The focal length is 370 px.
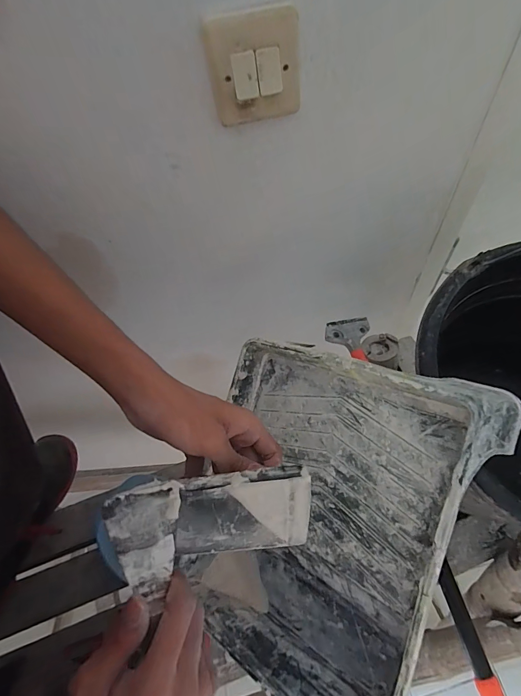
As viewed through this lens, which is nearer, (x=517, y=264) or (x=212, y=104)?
(x=212, y=104)

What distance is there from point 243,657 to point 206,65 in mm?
567

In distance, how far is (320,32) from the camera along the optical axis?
1.089 ft

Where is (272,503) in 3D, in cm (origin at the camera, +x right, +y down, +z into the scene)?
(1.1, 11.9, 26.4)

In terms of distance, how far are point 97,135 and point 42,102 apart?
1.75 inches

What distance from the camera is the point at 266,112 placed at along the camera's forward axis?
375mm

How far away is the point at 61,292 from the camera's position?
275 millimetres

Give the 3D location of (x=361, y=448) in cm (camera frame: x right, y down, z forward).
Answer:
(10.5, 10.5, 35.4)

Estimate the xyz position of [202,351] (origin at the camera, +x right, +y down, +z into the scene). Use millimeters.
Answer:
(-96, 15, 651)

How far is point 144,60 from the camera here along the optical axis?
323 millimetres

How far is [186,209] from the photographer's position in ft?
1.481

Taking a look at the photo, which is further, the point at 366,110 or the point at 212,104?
the point at 366,110

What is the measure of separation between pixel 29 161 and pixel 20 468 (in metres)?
0.336

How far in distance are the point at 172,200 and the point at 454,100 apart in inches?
13.59

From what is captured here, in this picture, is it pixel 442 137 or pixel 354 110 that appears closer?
pixel 354 110

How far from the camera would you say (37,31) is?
0.306m

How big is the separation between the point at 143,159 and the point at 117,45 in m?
0.092

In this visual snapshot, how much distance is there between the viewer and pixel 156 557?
0.252 metres

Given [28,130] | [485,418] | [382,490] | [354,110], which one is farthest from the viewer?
[354,110]

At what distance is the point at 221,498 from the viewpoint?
25.8 centimetres

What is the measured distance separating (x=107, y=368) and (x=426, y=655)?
614 mm

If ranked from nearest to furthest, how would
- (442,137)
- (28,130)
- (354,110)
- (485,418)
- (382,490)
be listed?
(485,418), (382,490), (28,130), (354,110), (442,137)

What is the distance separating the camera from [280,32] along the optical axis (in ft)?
1.064
